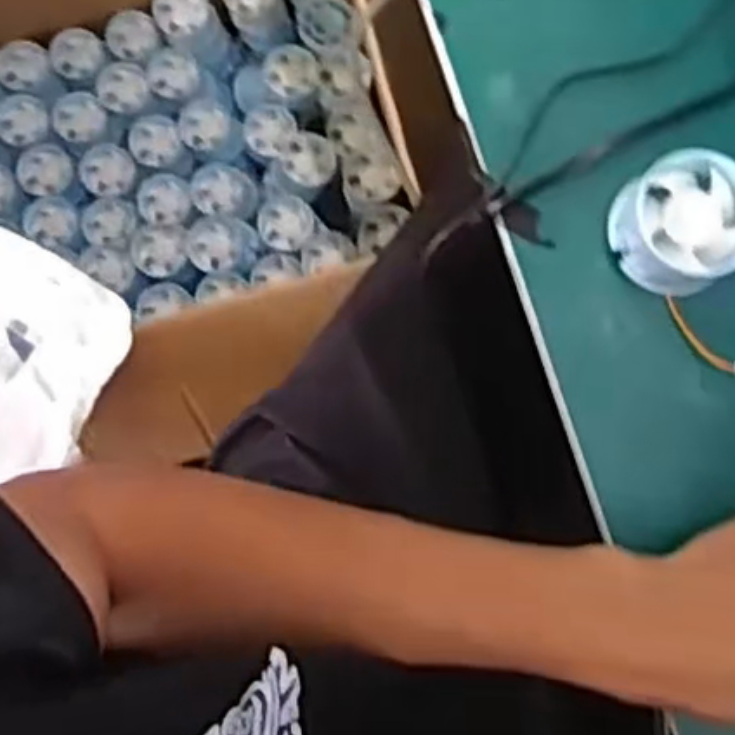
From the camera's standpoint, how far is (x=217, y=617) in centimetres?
41.6

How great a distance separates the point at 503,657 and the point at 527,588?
2.7 cm

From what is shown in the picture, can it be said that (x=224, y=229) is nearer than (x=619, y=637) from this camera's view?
No

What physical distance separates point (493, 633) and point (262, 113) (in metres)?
0.740

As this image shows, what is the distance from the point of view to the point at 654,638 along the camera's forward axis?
411 mm

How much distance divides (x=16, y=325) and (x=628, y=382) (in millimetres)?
471

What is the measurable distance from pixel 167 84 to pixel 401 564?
76.3 centimetres

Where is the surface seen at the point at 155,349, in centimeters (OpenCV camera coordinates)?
(-16.8, -1.7, 85.8)

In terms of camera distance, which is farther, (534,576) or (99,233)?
(99,233)

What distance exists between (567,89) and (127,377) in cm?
50.4

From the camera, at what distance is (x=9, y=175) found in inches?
41.46

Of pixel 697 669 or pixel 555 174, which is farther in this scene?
pixel 555 174

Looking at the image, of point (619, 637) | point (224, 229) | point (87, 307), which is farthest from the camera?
point (224, 229)

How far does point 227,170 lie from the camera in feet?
3.441

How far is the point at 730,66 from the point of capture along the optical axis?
1.522ft

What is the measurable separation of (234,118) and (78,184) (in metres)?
0.167

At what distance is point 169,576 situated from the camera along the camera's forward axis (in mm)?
415

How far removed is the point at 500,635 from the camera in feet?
1.351

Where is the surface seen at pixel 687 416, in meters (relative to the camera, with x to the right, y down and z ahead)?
(0.141, 0.021, 0.463)

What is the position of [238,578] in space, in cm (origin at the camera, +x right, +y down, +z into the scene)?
(-4.8, 7.8, 41.8)

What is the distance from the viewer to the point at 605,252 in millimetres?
466

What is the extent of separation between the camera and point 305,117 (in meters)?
1.011

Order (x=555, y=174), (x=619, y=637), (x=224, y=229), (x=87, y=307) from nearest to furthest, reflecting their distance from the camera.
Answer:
(x=619, y=637) < (x=555, y=174) < (x=87, y=307) < (x=224, y=229)
